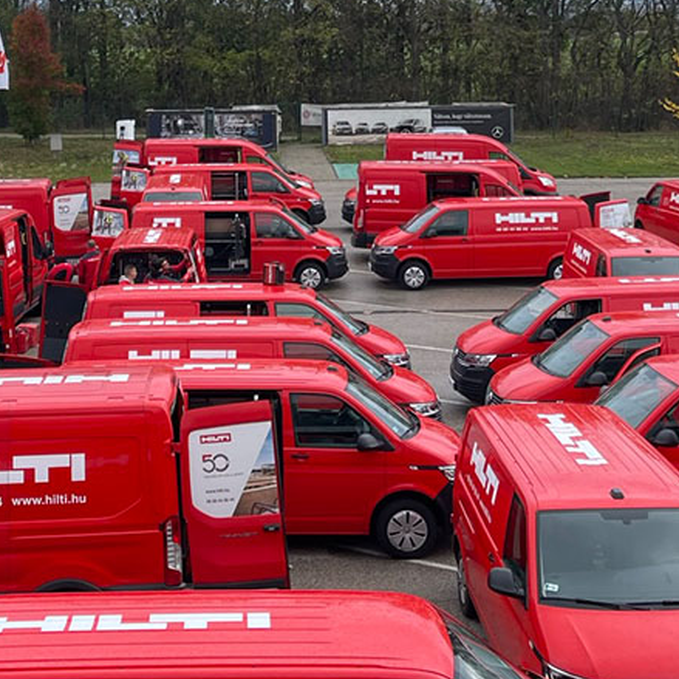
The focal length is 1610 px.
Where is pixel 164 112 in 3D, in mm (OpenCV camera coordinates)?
(-5346, -6934, 49344)

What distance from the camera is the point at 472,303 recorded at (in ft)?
92.7

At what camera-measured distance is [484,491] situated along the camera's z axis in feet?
39.1

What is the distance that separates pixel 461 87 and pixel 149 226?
43.9 metres

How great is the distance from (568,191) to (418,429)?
102ft

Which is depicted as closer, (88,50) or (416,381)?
(416,381)

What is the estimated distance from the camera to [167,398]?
11.6m

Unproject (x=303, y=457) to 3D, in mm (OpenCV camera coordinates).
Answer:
(-311, 1028, 14039)

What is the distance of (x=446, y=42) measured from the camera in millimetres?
67417

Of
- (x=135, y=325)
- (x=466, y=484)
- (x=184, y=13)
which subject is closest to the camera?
(x=466, y=484)

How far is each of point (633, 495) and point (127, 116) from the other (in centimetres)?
5713

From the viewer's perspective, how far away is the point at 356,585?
43.7 ft

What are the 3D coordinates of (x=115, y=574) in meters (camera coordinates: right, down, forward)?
(-1.57, 1.65, 11.16)

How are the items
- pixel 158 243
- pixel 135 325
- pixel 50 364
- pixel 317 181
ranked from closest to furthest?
pixel 135 325 → pixel 50 364 → pixel 158 243 → pixel 317 181

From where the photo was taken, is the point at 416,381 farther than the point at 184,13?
No

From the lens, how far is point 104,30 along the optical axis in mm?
66291

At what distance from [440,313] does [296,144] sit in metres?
32.5

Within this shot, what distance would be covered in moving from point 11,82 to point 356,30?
53.3ft

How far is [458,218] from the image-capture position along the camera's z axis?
96.6 feet

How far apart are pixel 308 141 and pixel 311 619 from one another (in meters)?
53.3

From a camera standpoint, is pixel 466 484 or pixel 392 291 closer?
pixel 466 484

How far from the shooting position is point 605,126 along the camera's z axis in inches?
2618

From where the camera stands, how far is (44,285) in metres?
22.5
